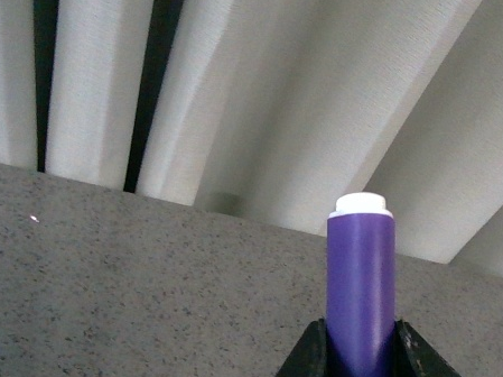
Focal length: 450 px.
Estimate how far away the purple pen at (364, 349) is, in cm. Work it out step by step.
Real size ≈ 1.2 cm
Opposite edges: (330, 349), (391, 350)
Apparent size = √((391 - 330)² + (350 - 349)²) = 61 px
Distance = focal length × real size / apparent size = 450 × 1.2 / 61 = 8.9 cm
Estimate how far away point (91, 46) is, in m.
0.258
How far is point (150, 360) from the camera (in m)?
0.245
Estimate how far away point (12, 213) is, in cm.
27.7
